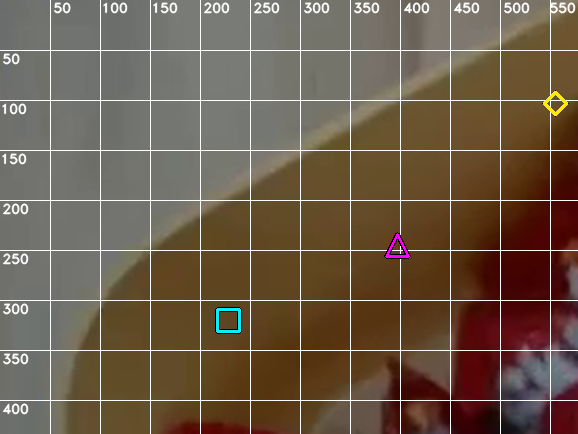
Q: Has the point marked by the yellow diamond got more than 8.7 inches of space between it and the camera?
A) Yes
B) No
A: B) No
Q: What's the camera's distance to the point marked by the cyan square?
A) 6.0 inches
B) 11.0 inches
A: A) 6.0 inches
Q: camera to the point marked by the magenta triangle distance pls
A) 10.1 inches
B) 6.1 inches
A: B) 6.1 inches
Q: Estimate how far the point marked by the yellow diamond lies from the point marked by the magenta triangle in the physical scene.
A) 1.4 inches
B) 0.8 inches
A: A) 1.4 inches
